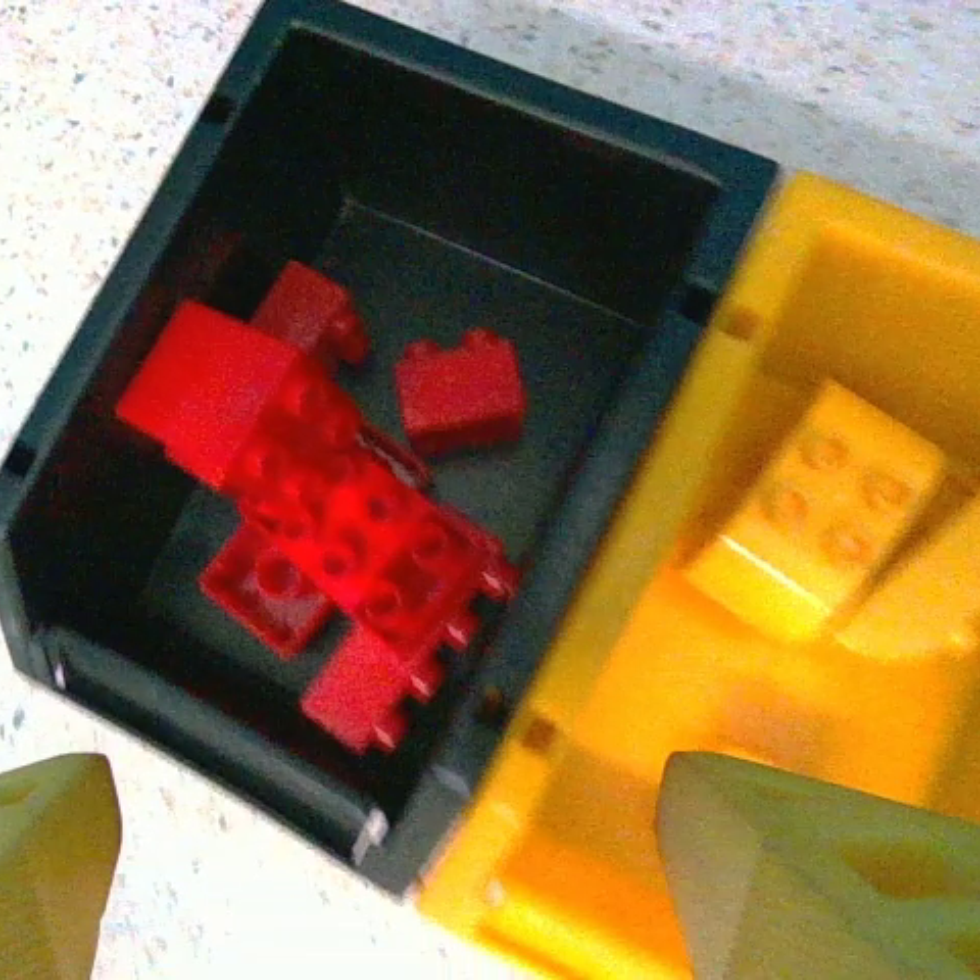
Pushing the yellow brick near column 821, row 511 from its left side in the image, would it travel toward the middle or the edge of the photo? The edge.
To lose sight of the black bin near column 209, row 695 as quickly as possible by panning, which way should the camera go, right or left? Right.
